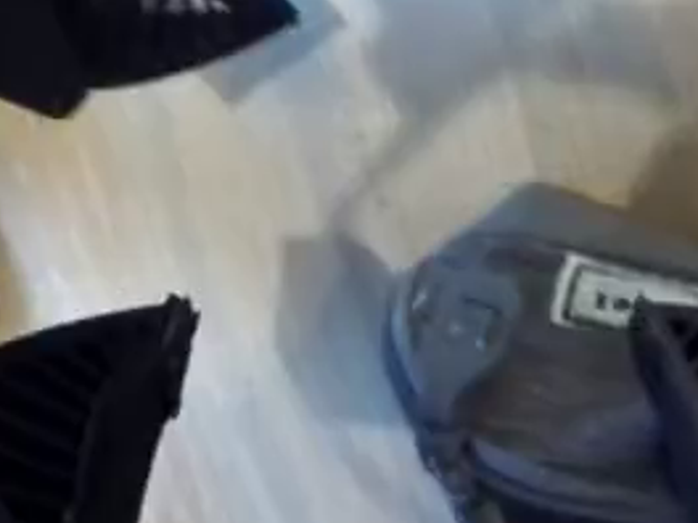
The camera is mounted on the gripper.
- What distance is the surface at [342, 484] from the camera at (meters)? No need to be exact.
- The depth is 0.31 meters.
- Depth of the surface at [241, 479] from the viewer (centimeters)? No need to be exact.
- It's 32 centimeters away.
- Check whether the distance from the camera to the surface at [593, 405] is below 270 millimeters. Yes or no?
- yes
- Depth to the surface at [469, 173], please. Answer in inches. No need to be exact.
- Maybe 11 inches.
